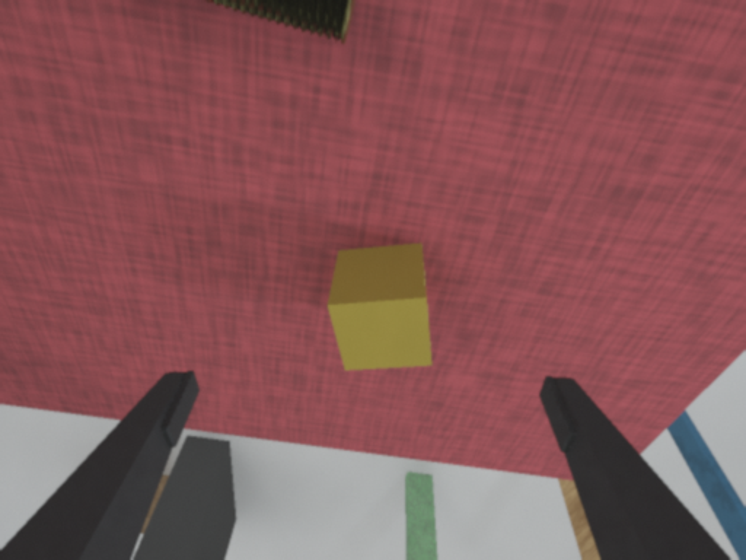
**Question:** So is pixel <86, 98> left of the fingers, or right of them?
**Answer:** Pixel <86, 98>? left.

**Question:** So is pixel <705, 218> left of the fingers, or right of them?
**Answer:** Pixel <705, 218>? right.

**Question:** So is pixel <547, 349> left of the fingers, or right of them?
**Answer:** Pixel <547, 349>? right.

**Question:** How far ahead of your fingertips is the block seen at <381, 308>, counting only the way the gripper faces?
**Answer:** Close to 7.4 cm.

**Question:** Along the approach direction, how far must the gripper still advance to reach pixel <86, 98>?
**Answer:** Pixel <86, 98> is 12.4 cm ahead.

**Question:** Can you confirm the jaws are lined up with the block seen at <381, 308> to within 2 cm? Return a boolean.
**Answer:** False

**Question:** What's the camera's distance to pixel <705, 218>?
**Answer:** 22.0 cm from the camera.

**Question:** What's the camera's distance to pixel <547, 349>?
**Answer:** About 28.2 cm from the camera.

